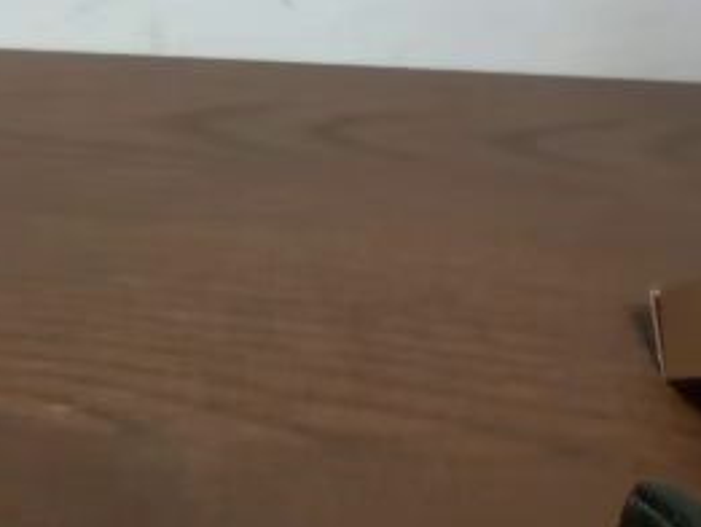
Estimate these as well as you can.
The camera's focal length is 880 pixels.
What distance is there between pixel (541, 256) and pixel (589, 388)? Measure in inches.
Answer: 3.6 in
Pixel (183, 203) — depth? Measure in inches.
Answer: 17.5 in
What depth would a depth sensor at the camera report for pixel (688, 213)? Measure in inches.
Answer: 19.7 in
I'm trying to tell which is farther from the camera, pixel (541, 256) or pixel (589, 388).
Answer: pixel (541, 256)
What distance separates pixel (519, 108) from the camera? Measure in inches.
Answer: 22.9 in
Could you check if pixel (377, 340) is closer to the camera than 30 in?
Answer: yes
